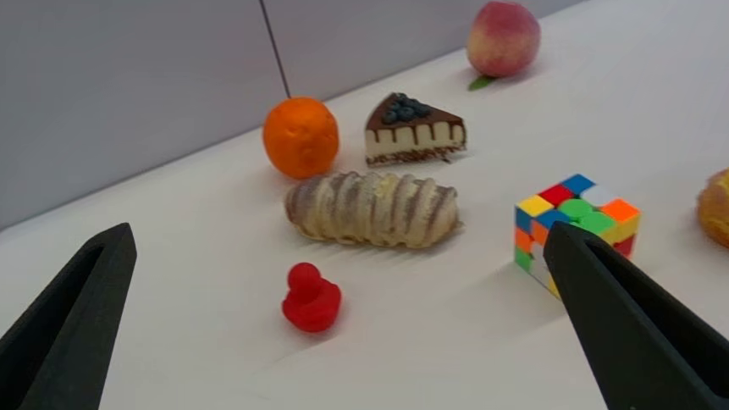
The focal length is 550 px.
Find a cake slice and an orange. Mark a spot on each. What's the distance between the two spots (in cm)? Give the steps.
Cake slice: pixel (416, 133), depth ≈ 50.9 cm
Orange: pixel (300, 124), depth ≈ 51.0 cm
Offset across the image ≈ 10.9 cm
Depth offset = 51.0 − 50.9 = 0.1 cm
Distance = √(offset across the image² + depth offset²) = √(10.9² + 0.1²) = 10.9 cm
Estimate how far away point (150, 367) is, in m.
0.430
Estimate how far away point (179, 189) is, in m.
0.606
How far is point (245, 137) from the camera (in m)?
0.652
